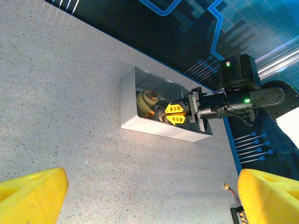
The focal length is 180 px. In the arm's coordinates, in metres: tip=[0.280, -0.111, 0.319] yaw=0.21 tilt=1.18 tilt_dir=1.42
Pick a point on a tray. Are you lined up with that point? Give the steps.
Tray: pixel (149, 126)
Going straight down, the gripper lands at: (30, 211)
Error right in the picture: about 0.204 m
Error up in the picture: about 0.207 m
Picture right, in the arm's axes = (cos(yaw), sin(yaw)) = (cos(0.21), sin(0.21)) = (0.978, 0.208)
Picture up, in the arm's axes = (-sin(yaw), cos(yaw)) = (-0.208, 0.978)
Move = error right * picture right + error up * picture up = 0.204 * (0.978, 0.208) + 0.207 * (-0.208, 0.978) = (0.156, 0.245) m
Goal = tip + move = (0.280, -0.111) + (0.156, 0.245) = (0.436, 0.134) m
Length of the move = sqrt(0.156^2 + 0.245^2) = 0.290 m
Lined up (within 0.02 m)? 0.290 >= 0.02, so no
